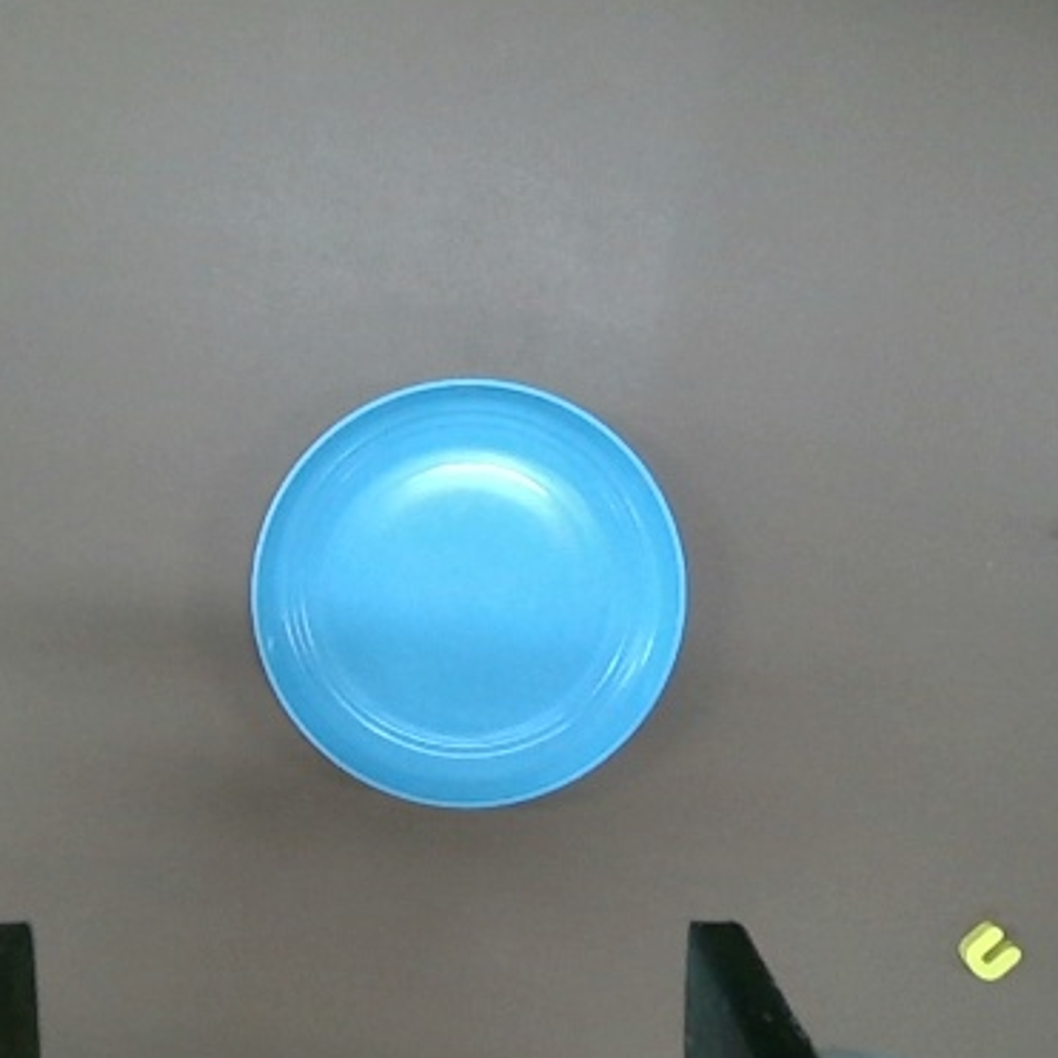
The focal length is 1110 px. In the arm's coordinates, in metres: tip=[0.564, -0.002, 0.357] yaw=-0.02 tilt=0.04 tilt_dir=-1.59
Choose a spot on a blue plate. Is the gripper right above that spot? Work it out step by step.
Blue plate: pixel (469, 594)
Spot straight below the gripper: (412, 562)
Error right in the picture ≈ 0.026 m
Error up in the picture ≈ -0.015 m
Picture right, in the arm's axes = (cos(yaw), sin(yaw)) = (cos(-0.02), sin(-0.02)) = (1.000, -0.020)
Picture up, in the arm's axes = (-sin(yaw), cos(yaw)) = (0.020, 1.000)
Move = error right · picture right + error up · picture up = 0.026 · (1.000, -0.020) + (-0.015) · (0.020, 1.000) = (0.026, -0.016) m
Target = tip + move = (0.564, -0.002) + (0.026, -0.016) = (0.590, -0.018) m
Distance to move = √(0.026² + (-0.016)²) = 0.031 m
Lined up (within 0.02 m)? 0.031 ≥ 0.02, so no
